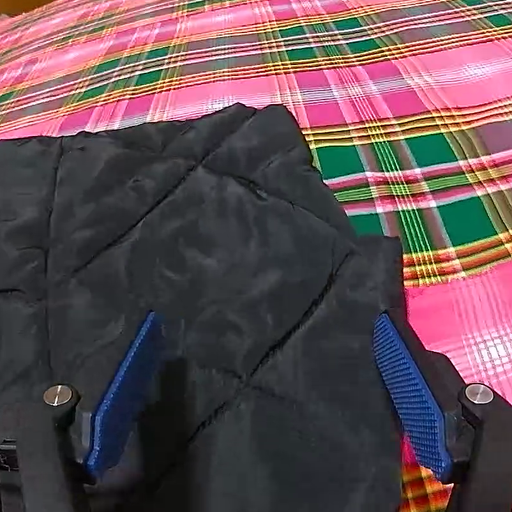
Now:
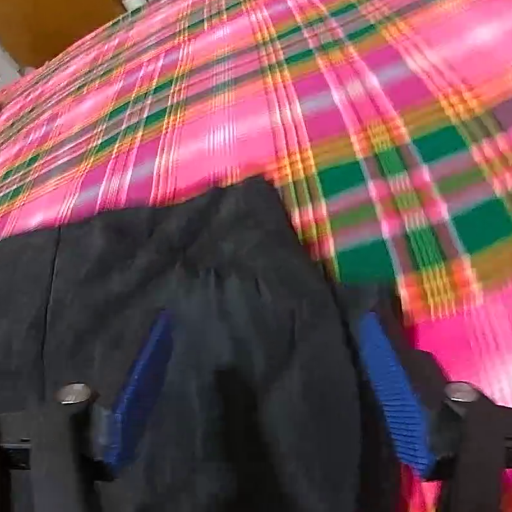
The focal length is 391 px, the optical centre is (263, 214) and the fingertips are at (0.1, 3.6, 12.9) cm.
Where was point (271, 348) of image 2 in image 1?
[280, 303]
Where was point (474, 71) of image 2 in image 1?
[465, 99]
